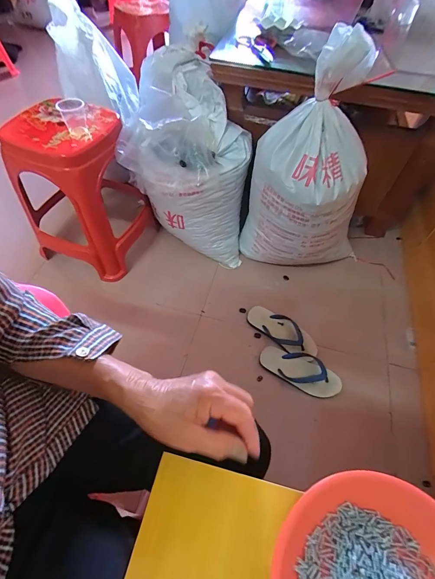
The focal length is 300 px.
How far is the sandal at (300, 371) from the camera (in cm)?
88.4
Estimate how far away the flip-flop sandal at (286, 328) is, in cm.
96.3
